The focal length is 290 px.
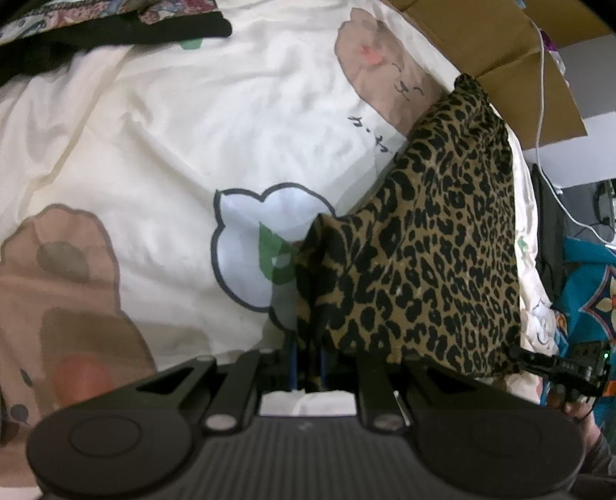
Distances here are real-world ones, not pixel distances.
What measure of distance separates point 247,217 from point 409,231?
125 mm

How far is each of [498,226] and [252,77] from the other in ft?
1.022

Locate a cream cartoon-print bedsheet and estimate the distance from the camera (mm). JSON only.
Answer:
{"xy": [161, 138], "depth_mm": 133}

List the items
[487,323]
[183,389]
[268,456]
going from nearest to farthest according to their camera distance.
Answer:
[268,456] < [183,389] < [487,323]

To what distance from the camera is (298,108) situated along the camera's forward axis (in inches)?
7.08

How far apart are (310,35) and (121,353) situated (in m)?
0.277

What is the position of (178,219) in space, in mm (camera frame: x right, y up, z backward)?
(-65, 25, -135)

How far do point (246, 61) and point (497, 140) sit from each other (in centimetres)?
34.8

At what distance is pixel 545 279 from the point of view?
16.91 inches

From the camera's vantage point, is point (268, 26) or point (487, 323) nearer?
point (268, 26)

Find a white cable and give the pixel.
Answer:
(542,88)

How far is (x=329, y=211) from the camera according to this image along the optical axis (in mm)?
184

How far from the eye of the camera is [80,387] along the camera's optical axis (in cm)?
9.9

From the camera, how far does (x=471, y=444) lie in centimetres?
4.5

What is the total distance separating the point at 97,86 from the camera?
10.7 centimetres

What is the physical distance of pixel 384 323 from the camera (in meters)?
0.182

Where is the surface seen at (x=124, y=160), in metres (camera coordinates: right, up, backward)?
(-0.096, 0.057, -0.122)

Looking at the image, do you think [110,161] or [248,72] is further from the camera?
[248,72]

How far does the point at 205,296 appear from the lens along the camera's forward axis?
139mm
